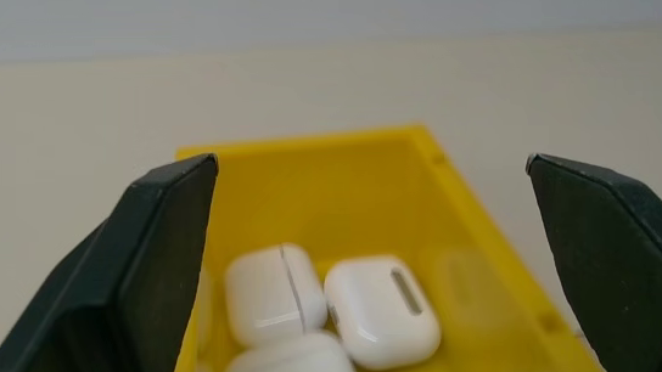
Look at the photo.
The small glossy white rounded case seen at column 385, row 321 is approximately 4.0 centimetres in width.
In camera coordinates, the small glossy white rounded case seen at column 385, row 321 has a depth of 19.5 centimetres.
